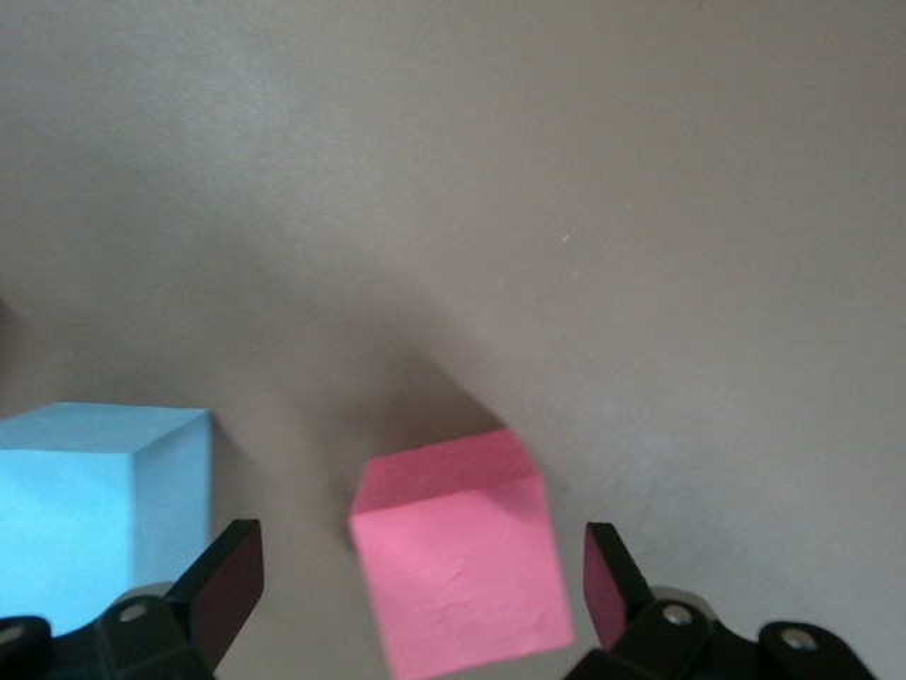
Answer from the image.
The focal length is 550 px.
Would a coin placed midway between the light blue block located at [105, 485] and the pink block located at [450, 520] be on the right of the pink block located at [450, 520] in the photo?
no
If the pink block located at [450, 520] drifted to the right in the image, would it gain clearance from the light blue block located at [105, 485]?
yes
